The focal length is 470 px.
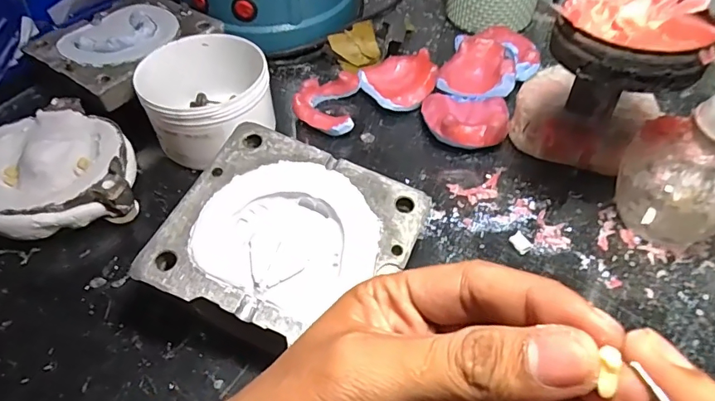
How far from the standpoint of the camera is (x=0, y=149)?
32.5 centimetres

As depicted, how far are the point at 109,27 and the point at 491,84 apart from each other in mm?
334

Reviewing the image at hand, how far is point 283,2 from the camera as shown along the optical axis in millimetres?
412

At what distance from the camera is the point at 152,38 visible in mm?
396

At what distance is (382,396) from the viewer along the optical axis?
0.131m

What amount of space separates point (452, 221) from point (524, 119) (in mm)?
99

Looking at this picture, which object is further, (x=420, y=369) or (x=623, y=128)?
(x=623, y=128)

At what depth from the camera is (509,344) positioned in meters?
0.128

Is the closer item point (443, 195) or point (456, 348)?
point (456, 348)

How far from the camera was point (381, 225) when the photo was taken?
10.43 inches

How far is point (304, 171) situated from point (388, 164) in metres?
0.099

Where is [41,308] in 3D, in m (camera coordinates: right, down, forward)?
(-0.190, 0.065, 0.284)

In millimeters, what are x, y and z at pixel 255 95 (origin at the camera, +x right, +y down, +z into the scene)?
(-72, -74, 335)

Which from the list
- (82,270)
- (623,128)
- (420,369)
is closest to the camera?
(420,369)

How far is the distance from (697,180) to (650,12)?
0.104 metres

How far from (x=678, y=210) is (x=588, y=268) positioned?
0.197ft

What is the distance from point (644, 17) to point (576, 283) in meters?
0.156

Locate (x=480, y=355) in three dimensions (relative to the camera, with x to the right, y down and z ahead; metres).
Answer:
(0.034, 0.042, 0.129)

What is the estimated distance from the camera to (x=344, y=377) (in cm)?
13.3

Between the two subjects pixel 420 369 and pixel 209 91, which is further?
pixel 209 91

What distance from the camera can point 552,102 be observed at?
34.9 centimetres

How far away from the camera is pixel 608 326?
0.120 meters

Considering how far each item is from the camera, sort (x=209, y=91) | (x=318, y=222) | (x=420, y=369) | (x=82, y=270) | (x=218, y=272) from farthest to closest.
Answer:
(x=209, y=91)
(x=82, y=270)
(x=318, y=222)
(x=218, y=272)
(x=420, y=369)
